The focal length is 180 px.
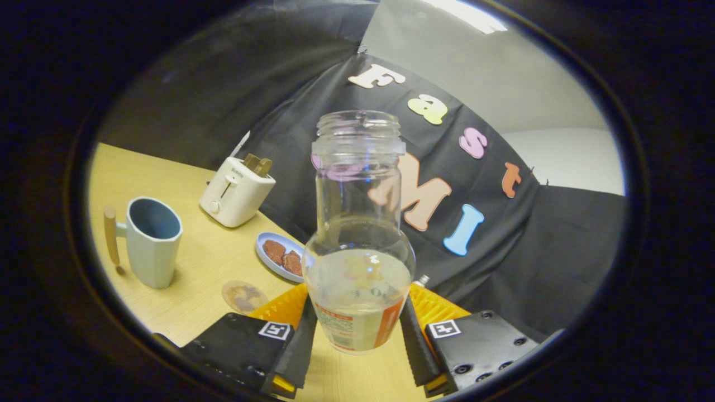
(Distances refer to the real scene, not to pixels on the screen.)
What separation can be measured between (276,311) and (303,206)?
33.26 inches

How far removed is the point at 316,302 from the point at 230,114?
0.960 metres

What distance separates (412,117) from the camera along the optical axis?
0.945 metres

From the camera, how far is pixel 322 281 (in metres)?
0.083

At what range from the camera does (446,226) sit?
89.1 centimetres

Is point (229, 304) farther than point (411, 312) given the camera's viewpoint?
Yes

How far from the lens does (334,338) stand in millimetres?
98

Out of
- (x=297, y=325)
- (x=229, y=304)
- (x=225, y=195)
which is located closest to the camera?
(x=297, y=325)

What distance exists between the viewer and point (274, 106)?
0.847 meters

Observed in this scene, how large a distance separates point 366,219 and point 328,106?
1110 millimetres

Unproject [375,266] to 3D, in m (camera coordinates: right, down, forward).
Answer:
(0.007, 0.031, 0.081)

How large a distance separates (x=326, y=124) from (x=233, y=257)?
1.213 feet

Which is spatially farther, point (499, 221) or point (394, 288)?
point (499, 221)

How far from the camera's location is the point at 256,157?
47.0 centimetres

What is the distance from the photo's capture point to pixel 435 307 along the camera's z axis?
9.1 centimetres

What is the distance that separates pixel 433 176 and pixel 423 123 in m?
0.391

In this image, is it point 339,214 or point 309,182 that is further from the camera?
point 309,182

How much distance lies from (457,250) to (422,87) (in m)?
1.268

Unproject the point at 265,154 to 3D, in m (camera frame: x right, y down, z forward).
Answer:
(-0.529, -0.337, 0.875)

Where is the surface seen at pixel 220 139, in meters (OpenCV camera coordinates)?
(-0.699, -0.393, 0.645)

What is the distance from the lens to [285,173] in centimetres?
88.2

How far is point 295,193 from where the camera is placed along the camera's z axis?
89.0 cm

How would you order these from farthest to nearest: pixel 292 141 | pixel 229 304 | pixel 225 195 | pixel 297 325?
pixel 292 141
pixel 225 195
pixel 229 304
pixel 297 325
